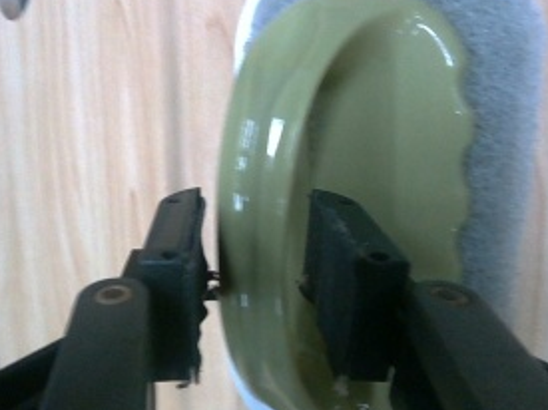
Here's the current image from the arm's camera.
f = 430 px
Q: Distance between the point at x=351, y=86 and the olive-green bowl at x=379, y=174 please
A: 2.5 cm.
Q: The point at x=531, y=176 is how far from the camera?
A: 13.4 cm.
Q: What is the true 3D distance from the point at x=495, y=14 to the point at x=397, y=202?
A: 6.2 cm.
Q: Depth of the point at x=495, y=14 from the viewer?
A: 13.4 cm.
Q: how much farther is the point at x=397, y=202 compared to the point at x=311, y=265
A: 2.8 cm.
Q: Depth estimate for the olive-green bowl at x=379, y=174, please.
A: 12.3 cm.
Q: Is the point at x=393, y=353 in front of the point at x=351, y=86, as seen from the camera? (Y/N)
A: Y.
